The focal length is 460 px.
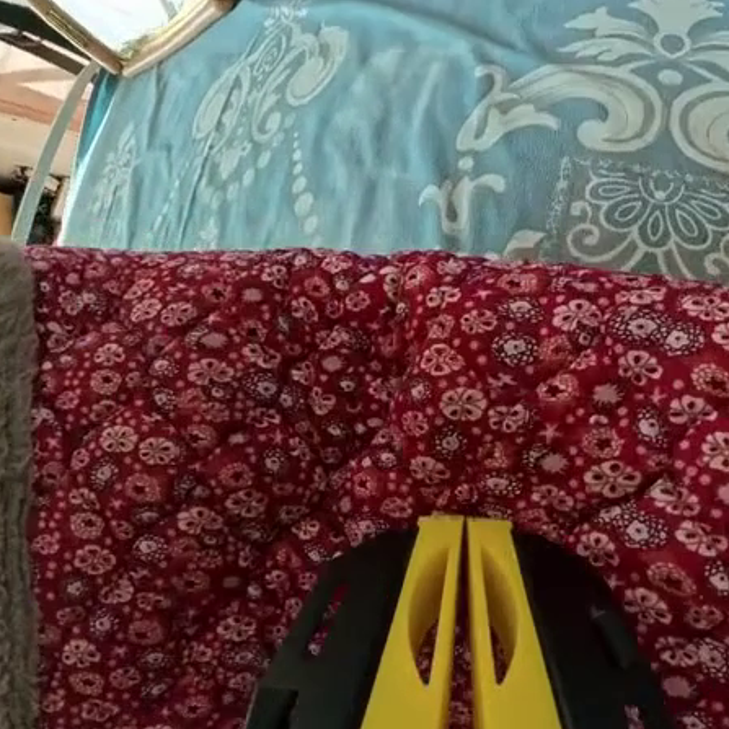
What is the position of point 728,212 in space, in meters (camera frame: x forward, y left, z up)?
(0.180, -0.166, 0.090)

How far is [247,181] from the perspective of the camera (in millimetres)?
417

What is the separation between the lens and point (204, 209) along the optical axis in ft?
1.494

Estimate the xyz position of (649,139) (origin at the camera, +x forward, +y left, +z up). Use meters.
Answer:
(0.211, -0.139, 0.134)

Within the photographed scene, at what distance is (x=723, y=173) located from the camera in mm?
184

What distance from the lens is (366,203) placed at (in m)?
0.318

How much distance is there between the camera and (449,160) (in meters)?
0.284

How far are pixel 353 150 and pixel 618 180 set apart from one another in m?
0.191

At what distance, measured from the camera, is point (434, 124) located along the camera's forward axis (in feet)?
0.978

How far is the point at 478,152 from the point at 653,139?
10.1cm

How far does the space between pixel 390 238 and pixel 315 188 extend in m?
0.095

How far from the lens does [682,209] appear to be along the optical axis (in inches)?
7.63

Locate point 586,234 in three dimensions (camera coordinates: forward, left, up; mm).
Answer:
(222, -108, 74)

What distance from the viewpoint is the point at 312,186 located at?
35.7 cm

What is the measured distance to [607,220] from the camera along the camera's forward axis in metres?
0.216
